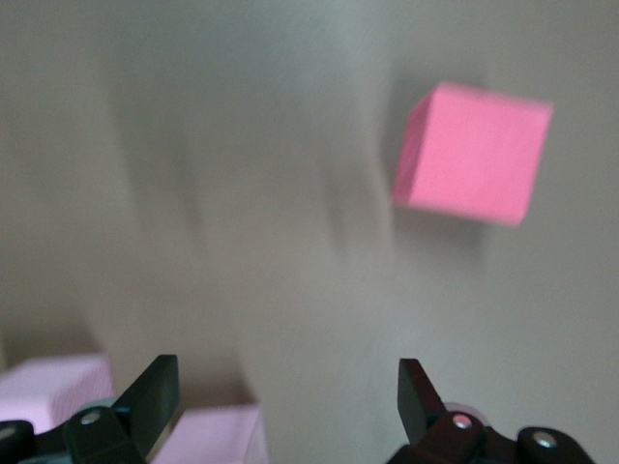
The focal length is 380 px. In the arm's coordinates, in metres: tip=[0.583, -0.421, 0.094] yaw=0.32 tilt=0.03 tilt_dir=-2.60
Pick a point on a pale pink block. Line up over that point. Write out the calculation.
Pale pink block: at (218, 435)
Spot straight below the gripper: (301, 311)
Error right in the picture ≈ -0.054 m
Error up in the picture ≈ -0.075 m
Picture right, in the arm's axes = (cos(yaw), sin(yaw)) = (cos(0.32), sin(0.32)) = (0.949, 0.315)
Picture up, in the arm's axes = (-sin(yaw), cos(yaw)) = (-0.315, 0.949)
Move = error right * picture right + error up * picture up = -0.054 * (0.949, 0.315) + (-0.075) * (-0.315, 0.949) = (-0.028, -0.088) m
Target = tip + move = (0.583, -0.421) + (-0.028, -0.088) = (0.555, -0.509) m
Distance to move = sqrt((-0.028)^2 + (-0.088)^2) = 0.092 m
Lined up already (within 0.02 m)? 0.092 >= 0.02, so no
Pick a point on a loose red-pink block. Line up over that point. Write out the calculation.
Loose red-pink block: at (472, 155)
Spot straight below the gripper: (301, 311)
Error right in the picture ≈ 0.093 m
Error up in the picture ≈ 0.099 m
Picture right, in the arm's axes = (cos(yaw), sin(yaw)) = (cos(0.32), sin(0.32)) = (0.949, 0.315)
Picture up, in the arm's axes = (-sin(yaw), cos(yaw)) = (-0.315, 0.949)
Move = error right * picture right + error up * picture up = 0.093 * (0.949, 0.315) + 0.099 * (-0.315, 0.949) = (0.057, 0.123) m
Target = tip + move = (0.583, -0.421) + (0.057, 0.123) = (0.640, -0.298) m
Distance to move = sqrt(0.057^2 + 0.123^2) = 0.136 m
Lined up already (within 0.02 m)? 0.136 >= 0.02, so no
